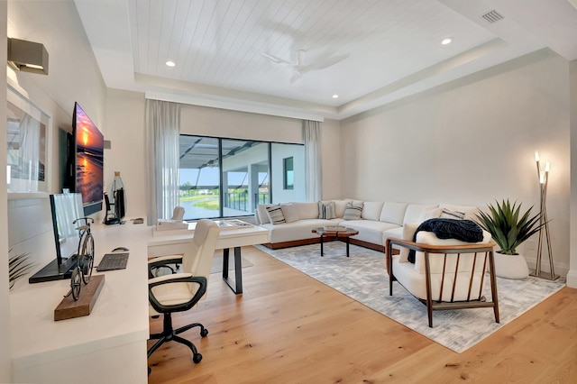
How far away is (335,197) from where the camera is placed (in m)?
6.95

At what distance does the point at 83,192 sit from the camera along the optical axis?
2.21m

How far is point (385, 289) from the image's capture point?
3.04 m

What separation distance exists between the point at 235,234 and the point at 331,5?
8.38 ft

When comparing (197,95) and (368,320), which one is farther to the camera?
(197,95)

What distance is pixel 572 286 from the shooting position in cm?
301

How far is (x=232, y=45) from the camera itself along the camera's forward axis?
3.50m

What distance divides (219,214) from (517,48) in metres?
5.52

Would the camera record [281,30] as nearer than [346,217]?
Yes

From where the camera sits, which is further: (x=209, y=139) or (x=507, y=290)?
(x=209, y=139)

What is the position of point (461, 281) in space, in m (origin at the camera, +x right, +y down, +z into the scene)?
(1.53, 0.80, 2.34)

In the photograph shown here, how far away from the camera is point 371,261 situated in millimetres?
4125

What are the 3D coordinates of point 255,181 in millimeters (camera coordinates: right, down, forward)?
(-789, -249, 6320)

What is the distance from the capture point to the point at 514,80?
3727 millimetres

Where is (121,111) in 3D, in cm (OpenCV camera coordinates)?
(-292, -141, 461)

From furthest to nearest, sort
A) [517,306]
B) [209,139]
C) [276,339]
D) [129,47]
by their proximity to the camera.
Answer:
[209,139] > [129,47] > [517,306] > [276,339]

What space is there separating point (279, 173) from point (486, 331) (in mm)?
5111

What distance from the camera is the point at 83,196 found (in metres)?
2.21

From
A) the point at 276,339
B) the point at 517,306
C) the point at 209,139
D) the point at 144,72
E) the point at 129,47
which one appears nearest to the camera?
the point at 276,339

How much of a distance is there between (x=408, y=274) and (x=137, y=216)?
4220 mm

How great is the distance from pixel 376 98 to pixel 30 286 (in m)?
5.54

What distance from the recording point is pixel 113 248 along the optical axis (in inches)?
81.4

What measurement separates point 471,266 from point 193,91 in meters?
4.80
